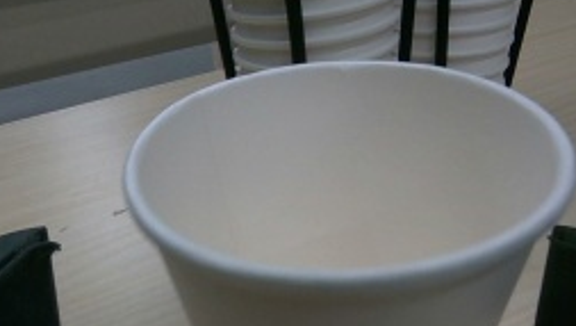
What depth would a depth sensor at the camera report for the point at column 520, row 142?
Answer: 109 mm
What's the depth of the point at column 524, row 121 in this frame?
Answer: 108 mm
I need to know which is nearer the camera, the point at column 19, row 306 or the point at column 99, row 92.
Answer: The point at column 19, row 306
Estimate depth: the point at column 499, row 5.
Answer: 291 mm
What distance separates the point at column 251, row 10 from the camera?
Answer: 236 mm
